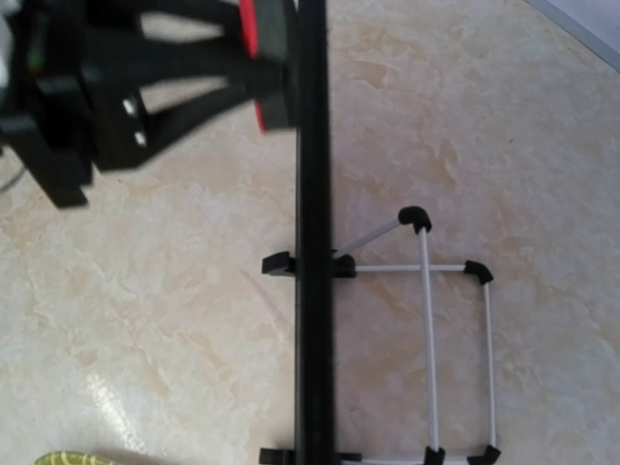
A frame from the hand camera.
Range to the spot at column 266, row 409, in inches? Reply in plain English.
It's roughly 14.7 inches from the lens.
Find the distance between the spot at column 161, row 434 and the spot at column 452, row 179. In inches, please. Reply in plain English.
Roughly 12.8 inches.
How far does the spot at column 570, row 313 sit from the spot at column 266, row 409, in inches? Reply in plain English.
Estimated: 9.9 inches.
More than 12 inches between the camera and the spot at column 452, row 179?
yes
